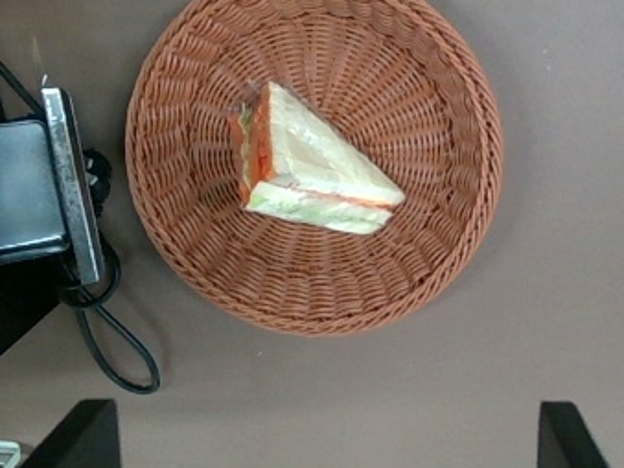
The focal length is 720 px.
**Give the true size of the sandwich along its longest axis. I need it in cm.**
13.5

